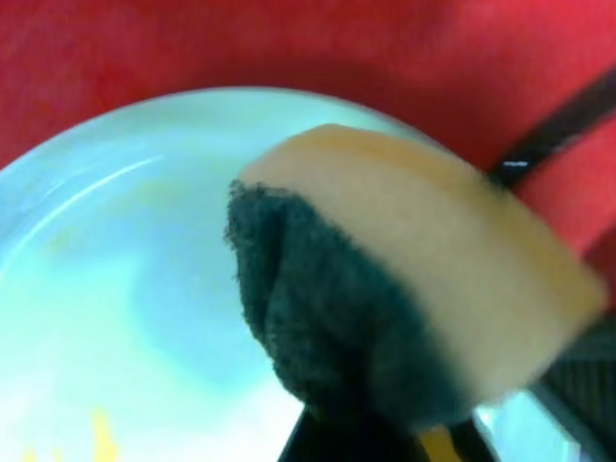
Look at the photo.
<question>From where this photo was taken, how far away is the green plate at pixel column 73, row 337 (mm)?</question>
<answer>146 mm.</answer>
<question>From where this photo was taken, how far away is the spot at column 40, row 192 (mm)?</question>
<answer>145 mm.</answer>
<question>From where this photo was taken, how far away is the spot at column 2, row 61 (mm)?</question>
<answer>147 mm.</answer>
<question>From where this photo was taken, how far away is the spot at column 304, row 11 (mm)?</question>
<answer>157 mm.</answer>
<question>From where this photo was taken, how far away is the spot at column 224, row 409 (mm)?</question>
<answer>150 mm.</answer>
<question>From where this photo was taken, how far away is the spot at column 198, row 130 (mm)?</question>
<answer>149 mm.</answer>
